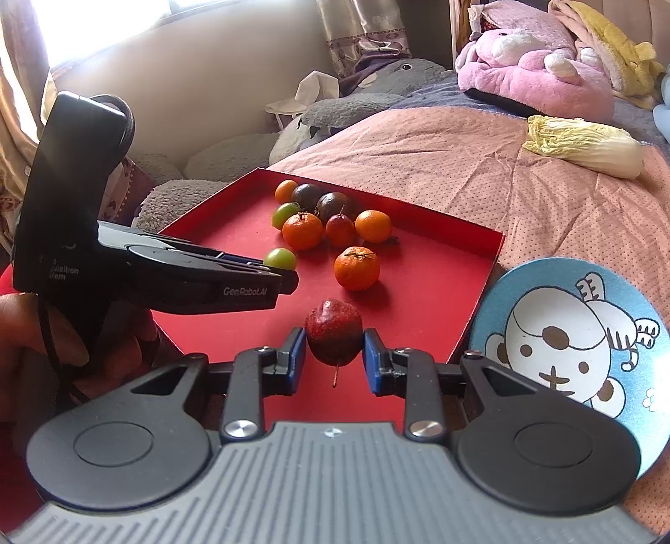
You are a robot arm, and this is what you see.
**How far does the camera sit from pixel 515,340?
1) 321 mm 2) 140 mm 3) 212 mm**
3) 212 mm

**What's the as-the-crow-flies distance from pixel 416,15 to pixel 406,480?
1) 1778 mm 2) 670 mm 3) 1092 mm**
1) 1778 mm

**Between pixel 207,93 and pixel 132,339, which is at greater depth?
1) pixel 132,339 2) pixel 207,93**
2) pixel 207,93

**Work out how much farther pixel 416,15 lies from the camera than pixel 340,172 does.
1) 440 mm 2) 765 mm**
2) 765 mm

